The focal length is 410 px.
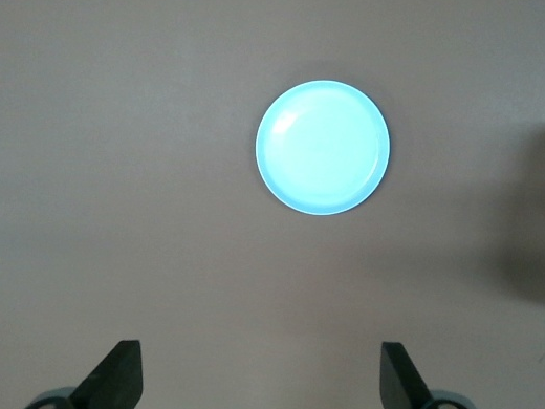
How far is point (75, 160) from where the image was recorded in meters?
0.641

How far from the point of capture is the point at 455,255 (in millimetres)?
576

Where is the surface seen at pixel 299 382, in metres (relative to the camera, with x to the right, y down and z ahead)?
(0.043, 0.283, 0.640)

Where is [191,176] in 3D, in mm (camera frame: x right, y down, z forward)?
(-122, -42, 617)

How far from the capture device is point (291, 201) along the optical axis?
0.587 m

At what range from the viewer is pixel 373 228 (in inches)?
23.14

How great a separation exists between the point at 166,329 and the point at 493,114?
1.923 feet

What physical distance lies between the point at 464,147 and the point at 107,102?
0.524 metres

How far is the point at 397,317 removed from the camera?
0.601 m

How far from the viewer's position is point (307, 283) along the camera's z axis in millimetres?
614

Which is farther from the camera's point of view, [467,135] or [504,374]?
[504,374]

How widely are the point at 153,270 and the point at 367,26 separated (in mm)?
480

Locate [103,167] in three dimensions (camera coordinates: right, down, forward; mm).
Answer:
(-261, -57, 635)

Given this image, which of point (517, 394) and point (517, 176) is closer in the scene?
point (517, 176)

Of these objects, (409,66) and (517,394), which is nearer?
(409,66)

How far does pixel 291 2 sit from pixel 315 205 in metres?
0.282

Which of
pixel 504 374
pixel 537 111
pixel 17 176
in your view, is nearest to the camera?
pixel 537 111

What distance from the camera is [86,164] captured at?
0.639 metres

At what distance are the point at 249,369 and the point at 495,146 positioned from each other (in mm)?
497

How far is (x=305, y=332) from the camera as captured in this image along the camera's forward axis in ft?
2.054

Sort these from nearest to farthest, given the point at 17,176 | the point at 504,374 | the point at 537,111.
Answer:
the point at 537,111
the point at 504,374
the point at 17,176

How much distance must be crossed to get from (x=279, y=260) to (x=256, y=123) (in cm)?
20.7

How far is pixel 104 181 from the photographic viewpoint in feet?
2.096
